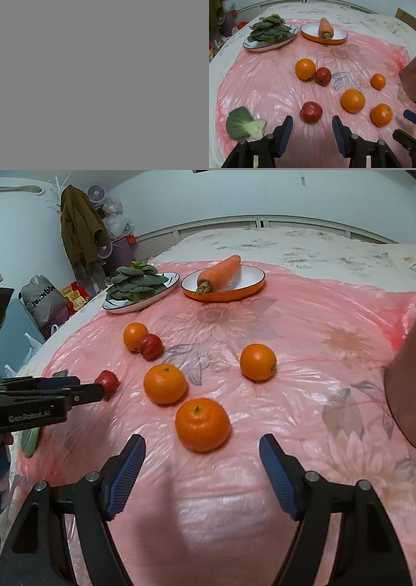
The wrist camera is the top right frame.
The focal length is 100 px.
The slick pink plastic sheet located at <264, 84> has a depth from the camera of 6.5 in.
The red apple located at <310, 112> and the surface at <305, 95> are 1.6 in apart.
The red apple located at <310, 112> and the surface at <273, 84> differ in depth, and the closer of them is the red apple located at <310, 112>.
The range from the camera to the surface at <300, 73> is 6.8 in.
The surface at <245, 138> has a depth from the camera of 4.2 in.
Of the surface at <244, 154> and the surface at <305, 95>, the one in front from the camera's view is the surface at <244, 154>.
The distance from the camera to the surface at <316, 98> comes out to 6.5 in.
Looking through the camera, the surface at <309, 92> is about 6.7 in away.
